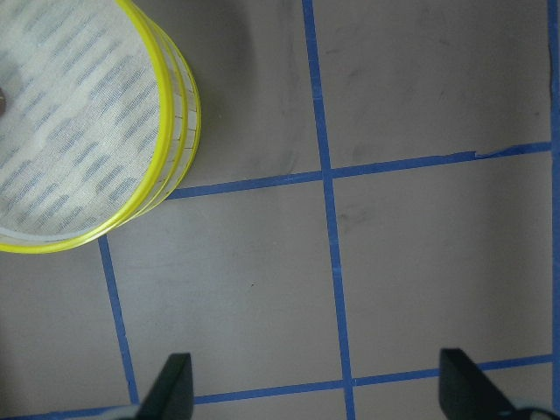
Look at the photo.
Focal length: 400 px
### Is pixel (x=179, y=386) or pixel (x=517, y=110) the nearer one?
pixel (x=179, y=386)

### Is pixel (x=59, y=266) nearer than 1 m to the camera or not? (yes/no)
Yes

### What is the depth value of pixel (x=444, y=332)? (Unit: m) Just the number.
0.450

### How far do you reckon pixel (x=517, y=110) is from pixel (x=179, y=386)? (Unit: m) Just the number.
0.419

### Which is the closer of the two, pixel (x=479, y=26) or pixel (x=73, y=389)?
pixel (x=479, y=26)

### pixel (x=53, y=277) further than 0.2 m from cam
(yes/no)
Yes

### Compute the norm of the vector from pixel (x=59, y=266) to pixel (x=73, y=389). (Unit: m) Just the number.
0.148

